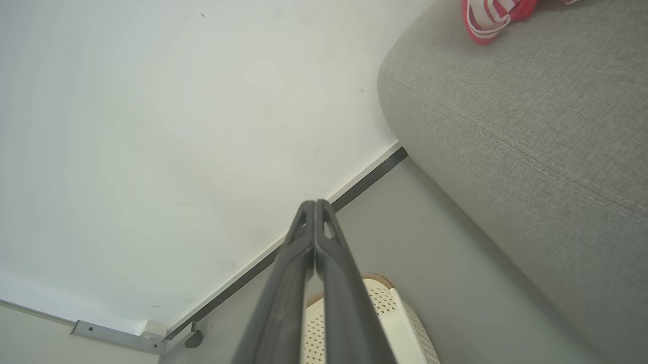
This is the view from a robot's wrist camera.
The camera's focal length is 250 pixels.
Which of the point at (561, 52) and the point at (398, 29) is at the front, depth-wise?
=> point at (561, 52)
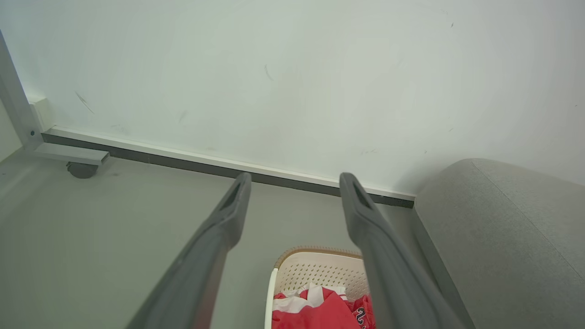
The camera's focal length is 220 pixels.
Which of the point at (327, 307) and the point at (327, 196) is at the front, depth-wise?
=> point at (327, 307)
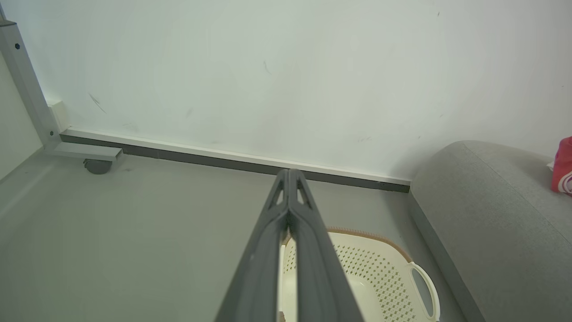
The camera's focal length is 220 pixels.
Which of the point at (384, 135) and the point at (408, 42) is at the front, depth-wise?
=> point at (408, 42)
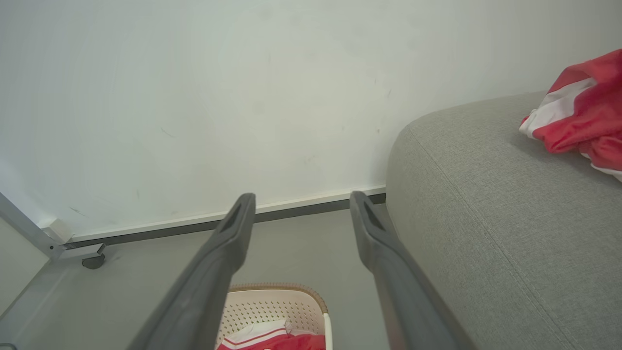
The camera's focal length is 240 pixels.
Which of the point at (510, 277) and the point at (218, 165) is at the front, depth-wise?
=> point at (510, 277)
